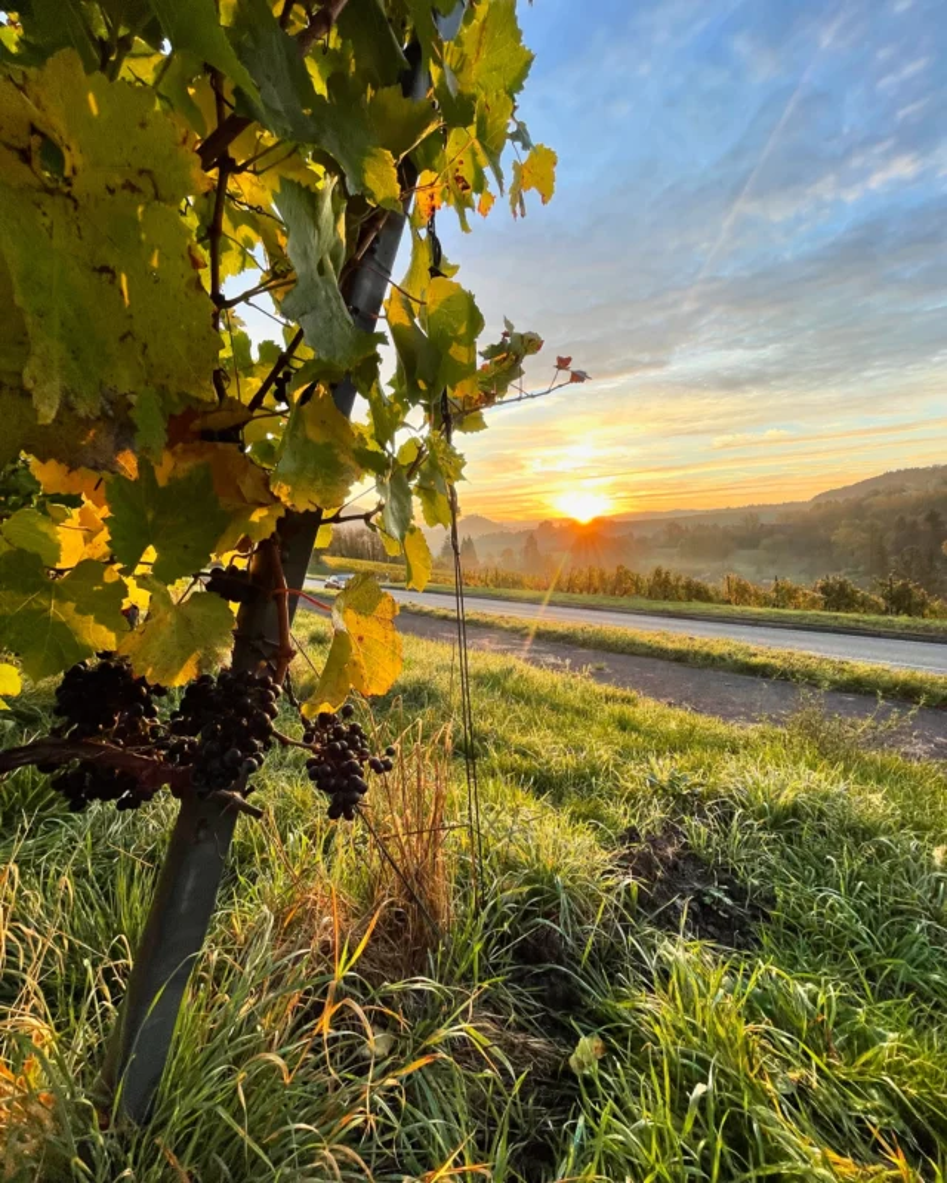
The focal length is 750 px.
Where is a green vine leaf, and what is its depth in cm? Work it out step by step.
Pixel: (320, 277)
Endpoints: (293, 181), (342, 370)
Span in pixels = sqrt((342 - 293)^2 + (370 - 181)^2) = 195 px
True span: about 12.7 cm
Distance from the camera = focal length * true span / span in pixels = 750 * 12.7 / 195 = 48.8 cm
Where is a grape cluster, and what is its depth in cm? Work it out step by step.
Pixel: (104, 719)
Endpoints: (96, 800), (113, 654)
Span in pixels = sqrt((113 - 96)^2 + (800 - 654)^2) = 147 px
True span: about 13.9 cm
Distance from the camera = focal length * true span / span in pixels = 750 * 13.9 / 147 = 70.9 cm
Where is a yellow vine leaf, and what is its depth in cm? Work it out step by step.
Pixel: (358, 646)
Endpoints: (335, 709), (376, 583)
Span in pixels = sqrt((376 - 335)^2 + (709 - 583)^2) = 133 px
True span: about 12.2 cm
Distance from the camera = focal length * true span / span in pixels = 750 * 12.2 / 133 = 68.8 cm
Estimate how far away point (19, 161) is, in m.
0.396
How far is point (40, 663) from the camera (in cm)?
54.2
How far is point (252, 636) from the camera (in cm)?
73.5
